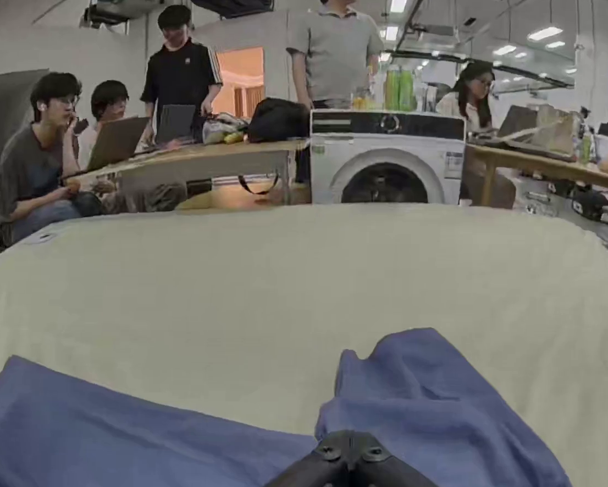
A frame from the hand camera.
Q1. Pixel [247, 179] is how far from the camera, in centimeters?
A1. 166.2 cm.

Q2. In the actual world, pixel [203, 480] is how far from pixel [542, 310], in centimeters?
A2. 44.7 cm.

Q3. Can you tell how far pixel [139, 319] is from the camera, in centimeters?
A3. 38.9 cm.

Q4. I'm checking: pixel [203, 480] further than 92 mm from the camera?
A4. Yes.

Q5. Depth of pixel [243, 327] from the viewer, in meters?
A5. 0.362 m.

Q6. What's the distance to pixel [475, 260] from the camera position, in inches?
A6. 19.6 in.

